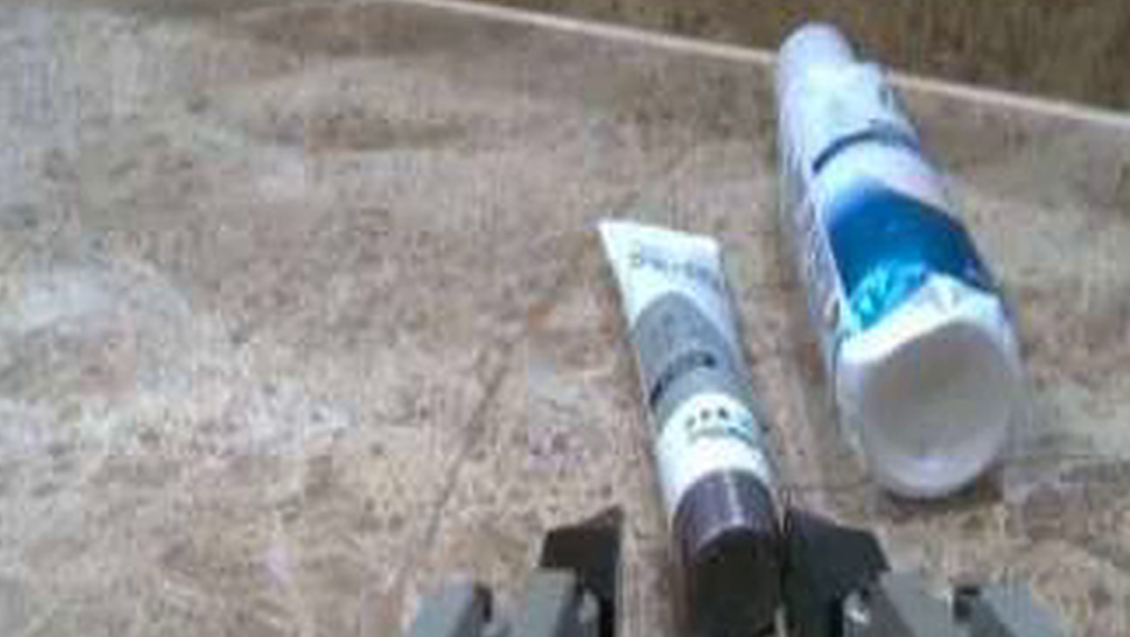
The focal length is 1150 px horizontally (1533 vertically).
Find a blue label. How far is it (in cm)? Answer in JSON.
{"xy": [883, 267], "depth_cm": 24.0}
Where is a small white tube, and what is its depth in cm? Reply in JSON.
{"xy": [690, 386], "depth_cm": 24.2}
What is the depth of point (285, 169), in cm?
37.6
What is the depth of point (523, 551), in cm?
24.2
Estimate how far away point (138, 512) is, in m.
0.26
